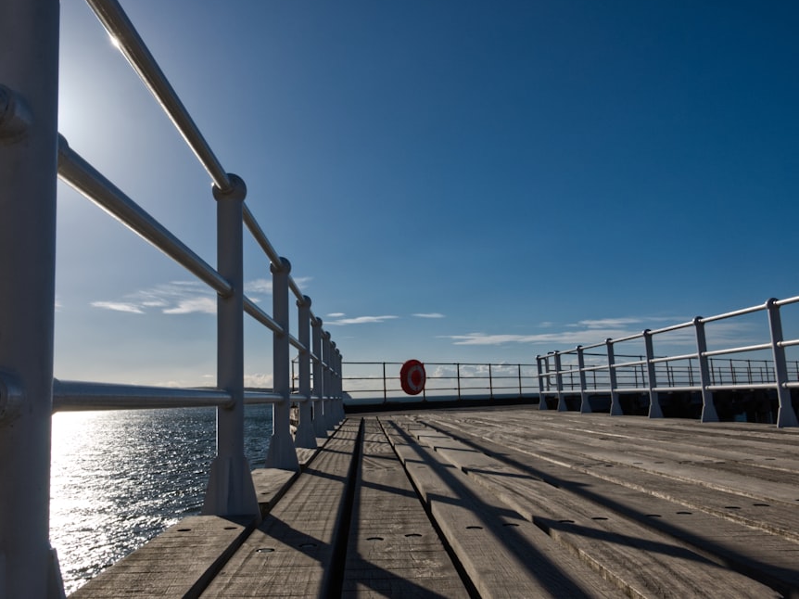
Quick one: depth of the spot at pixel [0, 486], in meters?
about 1.29 metres

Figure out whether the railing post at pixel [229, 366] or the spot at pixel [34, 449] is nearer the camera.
the spot at pixel [34, 449]

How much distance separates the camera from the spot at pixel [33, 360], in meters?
about 1.34 metres

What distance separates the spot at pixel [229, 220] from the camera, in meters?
about 2.74 metres

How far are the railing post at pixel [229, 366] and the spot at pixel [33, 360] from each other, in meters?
about 1.34 metres

